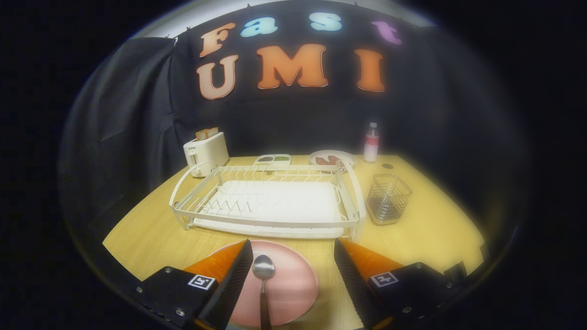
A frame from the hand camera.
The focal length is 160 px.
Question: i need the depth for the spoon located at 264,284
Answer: 176 mm

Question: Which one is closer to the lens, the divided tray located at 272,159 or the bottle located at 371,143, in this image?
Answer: the bottle

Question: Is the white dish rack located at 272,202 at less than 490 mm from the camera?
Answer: yes

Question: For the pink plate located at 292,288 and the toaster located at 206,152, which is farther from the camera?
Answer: the toaster

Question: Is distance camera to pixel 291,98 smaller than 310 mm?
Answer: no

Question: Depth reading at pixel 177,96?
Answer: 697 mm

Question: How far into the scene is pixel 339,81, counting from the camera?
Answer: 652 mm

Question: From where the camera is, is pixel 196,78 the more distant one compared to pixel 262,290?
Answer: yes

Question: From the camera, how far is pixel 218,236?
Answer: 282 mm

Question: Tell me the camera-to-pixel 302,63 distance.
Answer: 631 mm

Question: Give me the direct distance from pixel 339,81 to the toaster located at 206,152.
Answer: 678 mm

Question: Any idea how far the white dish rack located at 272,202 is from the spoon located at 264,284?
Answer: 237 mm

